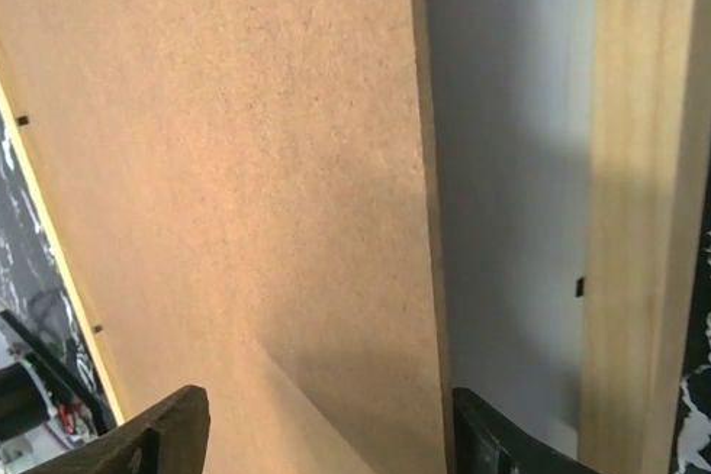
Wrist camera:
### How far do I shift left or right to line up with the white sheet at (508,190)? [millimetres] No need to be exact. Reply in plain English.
Seen from the wrist camera, the white sheet at (508,190) is offset from the fingertips by 43 millimeters to the right.

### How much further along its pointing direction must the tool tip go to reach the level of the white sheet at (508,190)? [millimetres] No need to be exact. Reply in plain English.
Measured along the approach axis, the fingertips are short of the white sheet at (508,190) by 31 millimeters.

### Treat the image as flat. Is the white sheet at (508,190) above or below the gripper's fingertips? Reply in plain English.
The white sheet at (508,190) appears above the gripper's fingertips in the image.

